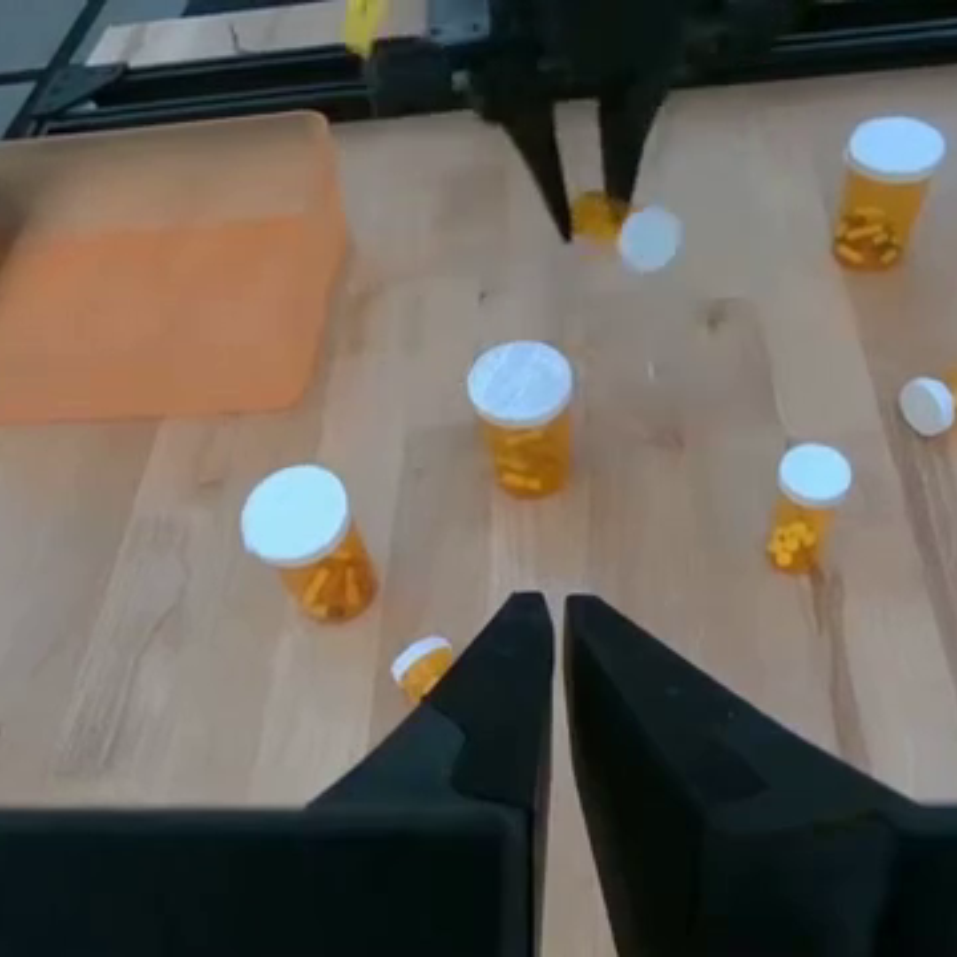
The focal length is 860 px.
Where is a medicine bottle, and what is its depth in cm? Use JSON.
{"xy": [299, 527], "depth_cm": 34.2}
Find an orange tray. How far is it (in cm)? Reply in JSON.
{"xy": [105, 280], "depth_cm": 55.3}
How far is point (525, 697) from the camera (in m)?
0.076
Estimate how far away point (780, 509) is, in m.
0.350
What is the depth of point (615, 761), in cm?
8.0
